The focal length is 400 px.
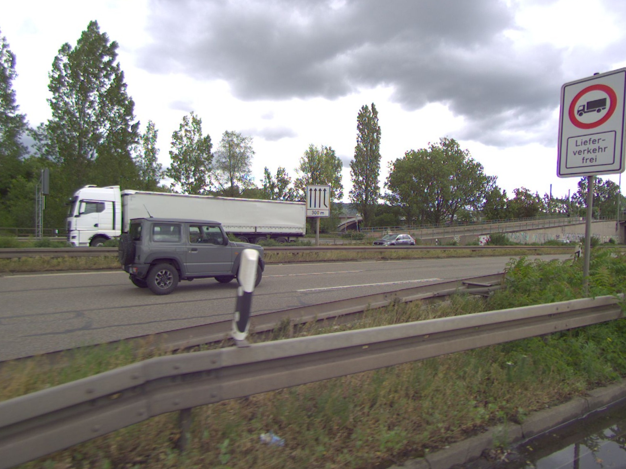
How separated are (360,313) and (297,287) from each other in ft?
15.5

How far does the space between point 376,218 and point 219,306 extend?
210 ft

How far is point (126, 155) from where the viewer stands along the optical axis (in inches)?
1479

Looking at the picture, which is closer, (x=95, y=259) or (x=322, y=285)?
(x=95, y=259)

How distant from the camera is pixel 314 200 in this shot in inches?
818

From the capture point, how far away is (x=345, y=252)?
21.2 m

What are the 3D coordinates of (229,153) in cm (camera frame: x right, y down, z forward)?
(-994, -921, 4642)

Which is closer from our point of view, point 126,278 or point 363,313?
point 363,313

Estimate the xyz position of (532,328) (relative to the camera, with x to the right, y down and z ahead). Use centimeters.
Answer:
(223, 93, 421)

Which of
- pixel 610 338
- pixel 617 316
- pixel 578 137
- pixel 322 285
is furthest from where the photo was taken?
pixel 322 285

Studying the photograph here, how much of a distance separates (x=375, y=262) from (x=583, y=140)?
1389cm

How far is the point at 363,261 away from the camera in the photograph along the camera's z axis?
63.8 feet

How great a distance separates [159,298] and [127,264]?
3.36ft

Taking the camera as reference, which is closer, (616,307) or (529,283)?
(616,307)

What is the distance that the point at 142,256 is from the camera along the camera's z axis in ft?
27.7

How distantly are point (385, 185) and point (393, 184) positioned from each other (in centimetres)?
191

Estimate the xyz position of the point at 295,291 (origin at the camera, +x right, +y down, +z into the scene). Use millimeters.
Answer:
(-433, 1314, 9474)

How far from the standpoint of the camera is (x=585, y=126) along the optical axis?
502 centimetres

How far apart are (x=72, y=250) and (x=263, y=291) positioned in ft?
13.5

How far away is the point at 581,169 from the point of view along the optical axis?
577cm

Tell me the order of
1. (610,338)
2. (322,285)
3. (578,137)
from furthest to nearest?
(322,285) → (578,137) → (610,338)

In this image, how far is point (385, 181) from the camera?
71141 mm

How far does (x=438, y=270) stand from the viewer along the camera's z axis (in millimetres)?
15621
